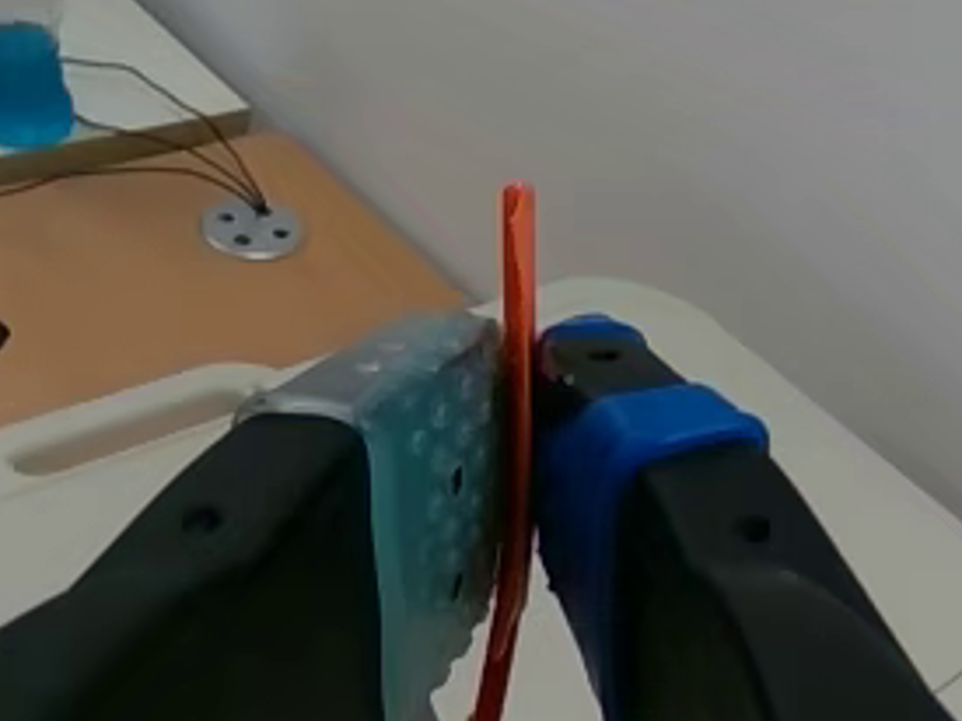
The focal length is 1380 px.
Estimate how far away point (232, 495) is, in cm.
9.1
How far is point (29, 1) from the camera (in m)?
0.97
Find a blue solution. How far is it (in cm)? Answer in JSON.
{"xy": [26, 110], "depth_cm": 100.9}
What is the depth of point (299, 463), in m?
0.10
